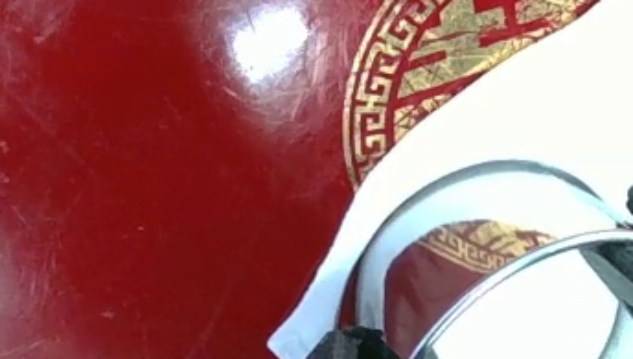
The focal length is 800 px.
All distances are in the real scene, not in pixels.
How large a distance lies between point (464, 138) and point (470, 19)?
0.02 metres

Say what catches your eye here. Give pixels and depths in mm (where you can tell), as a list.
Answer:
- red plate [2,89]: 124 mm
- metal ring cutter [499,186]

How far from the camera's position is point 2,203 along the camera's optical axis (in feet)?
0.43

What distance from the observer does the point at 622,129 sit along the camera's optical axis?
0.15 m

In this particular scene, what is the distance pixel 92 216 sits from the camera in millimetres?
134

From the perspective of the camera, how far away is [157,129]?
13.2 centimetres

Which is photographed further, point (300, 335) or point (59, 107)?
point (300, 335)

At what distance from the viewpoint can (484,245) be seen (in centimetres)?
13.1

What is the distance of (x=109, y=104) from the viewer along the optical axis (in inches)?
5.07

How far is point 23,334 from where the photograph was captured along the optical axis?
0.14 meters

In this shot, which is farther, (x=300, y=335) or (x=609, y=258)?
(x=300, y=335)

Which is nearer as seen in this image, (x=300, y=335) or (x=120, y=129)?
(x=120, y=129)

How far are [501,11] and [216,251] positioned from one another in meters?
0.07

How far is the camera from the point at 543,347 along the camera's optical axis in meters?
0.17

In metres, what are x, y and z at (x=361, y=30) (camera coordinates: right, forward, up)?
(0.008, 0.135, 0.024)

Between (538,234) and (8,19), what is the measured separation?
87 millimetres

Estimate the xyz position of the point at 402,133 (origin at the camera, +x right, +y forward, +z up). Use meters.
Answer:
(0.016, 0.143, 0.008)
